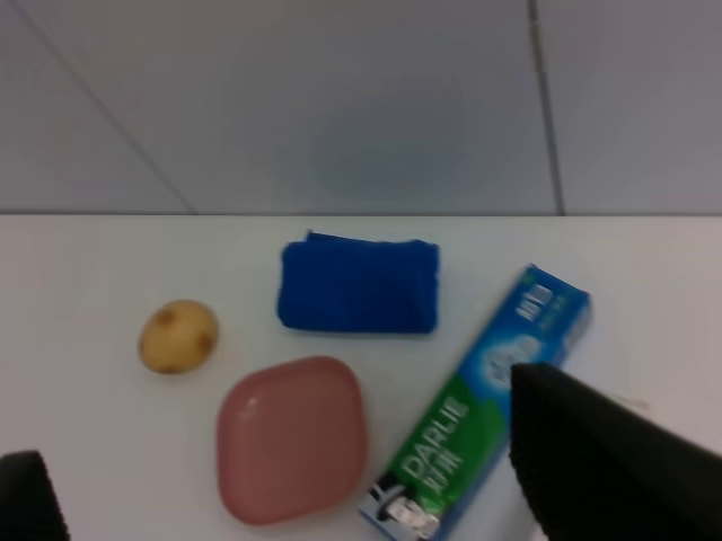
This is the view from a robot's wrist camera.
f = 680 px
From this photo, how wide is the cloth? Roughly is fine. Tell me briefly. The cloth is approximately 0.09 metres in width.
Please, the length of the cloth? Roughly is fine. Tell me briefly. The true length of the cloth, not its pixel size, is 0.15 metres.
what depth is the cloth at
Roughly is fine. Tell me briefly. Looking through the camera, the cloth is about 0.63 metres away.
